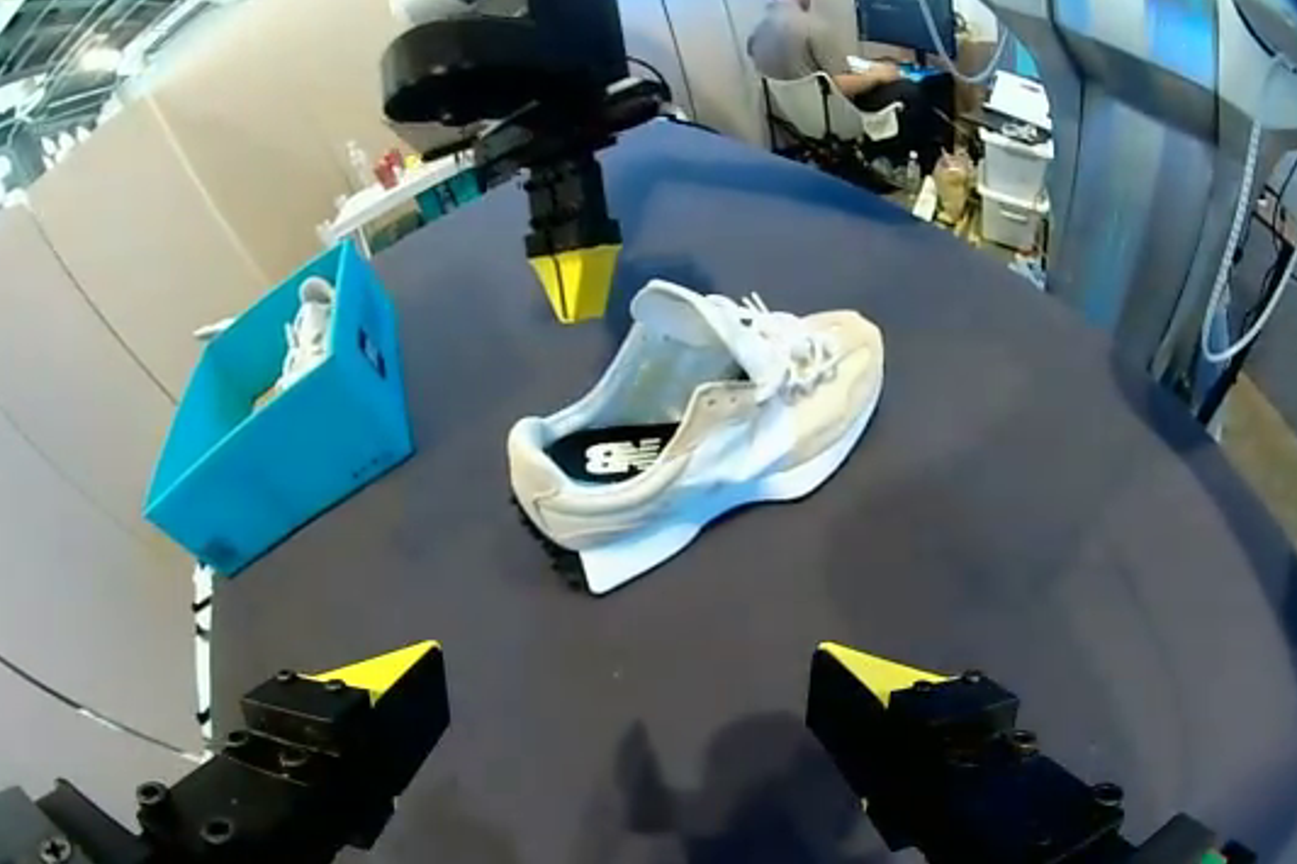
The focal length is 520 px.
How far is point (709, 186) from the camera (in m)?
0.670
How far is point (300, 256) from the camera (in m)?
2.091
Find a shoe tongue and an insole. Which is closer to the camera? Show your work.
Shoe tongue: at (667, 310), depth ≈ 28.8 cm
Insole: at (607, 456), depth ≈ 31.9 cm
Depths: 28.8 < 31.9
Answer: shoe tongue
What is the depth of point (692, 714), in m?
0.277
